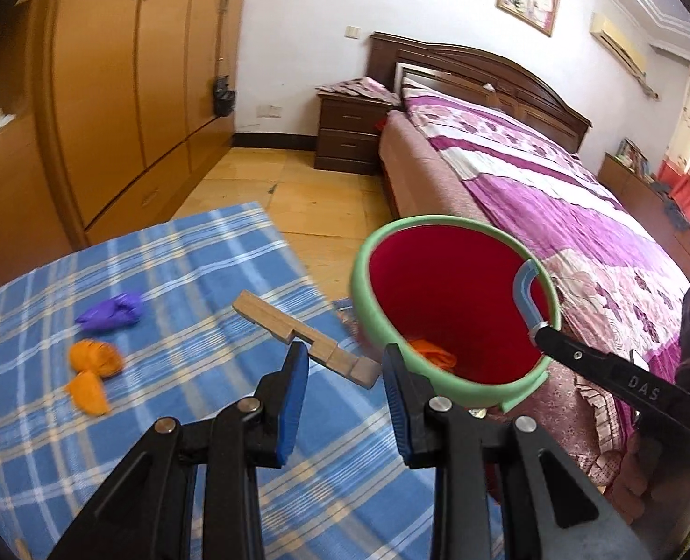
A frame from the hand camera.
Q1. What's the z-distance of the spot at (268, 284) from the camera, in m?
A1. Approximately 0.281 m.

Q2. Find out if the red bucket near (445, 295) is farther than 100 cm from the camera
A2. No.

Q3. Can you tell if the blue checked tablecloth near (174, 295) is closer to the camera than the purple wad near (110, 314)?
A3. No.

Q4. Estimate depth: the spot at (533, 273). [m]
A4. The depth is 0.190 m.

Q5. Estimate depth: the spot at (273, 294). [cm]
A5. Somewhere near 27.3 cm.

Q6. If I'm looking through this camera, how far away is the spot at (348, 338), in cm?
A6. I'd say 25.0 cm.

